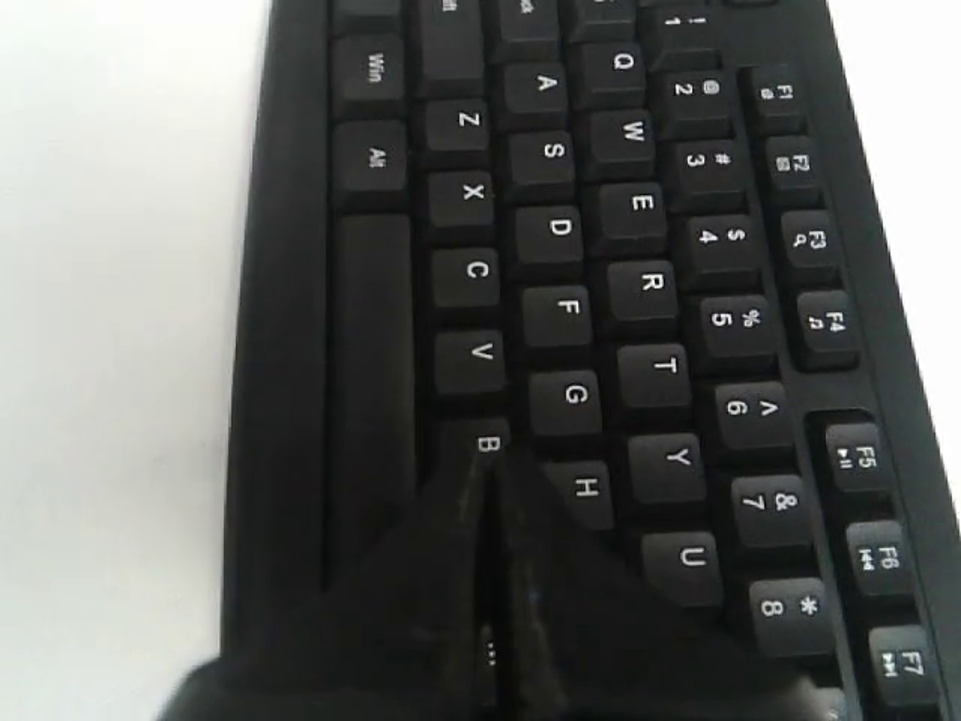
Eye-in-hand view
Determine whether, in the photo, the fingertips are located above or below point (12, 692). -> The fingertips appear above point (12, 692) in the photo.
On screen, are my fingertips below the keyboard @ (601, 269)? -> Yes.
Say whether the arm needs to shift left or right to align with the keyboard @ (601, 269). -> right
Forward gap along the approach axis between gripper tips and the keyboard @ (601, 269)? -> 54mm in the pointing direction.
